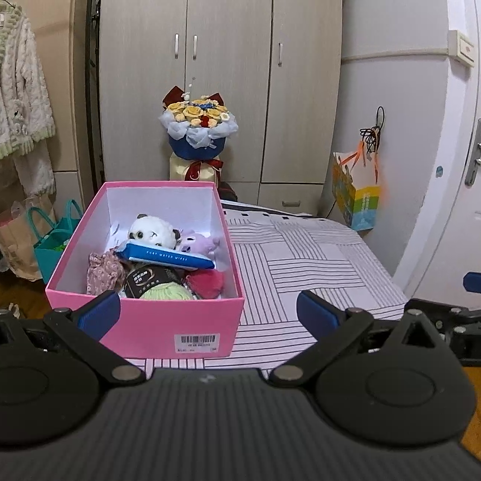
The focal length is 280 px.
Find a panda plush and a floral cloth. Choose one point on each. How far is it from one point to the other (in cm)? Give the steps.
Panda plush: pixel (150, 229), depth: about 40.6 cm
Floral cloth: pixel (102, 270), depth: about 34.6 cm
Offset in the image plane: about 7.7 cm
Depth offset = 40.6 - 34.6 = 6.0 cm
Distance = sqrt(offset in the image plane^2 + depth offset^2) = sqrt(7.7^2 + 6.0^2) = 9.8 cm
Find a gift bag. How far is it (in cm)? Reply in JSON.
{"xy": [356, 200], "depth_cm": 83.6}
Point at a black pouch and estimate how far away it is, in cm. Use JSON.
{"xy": [147, 278], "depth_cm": 32.9}
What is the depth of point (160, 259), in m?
0.339
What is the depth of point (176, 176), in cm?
101.6
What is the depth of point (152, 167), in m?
1.175
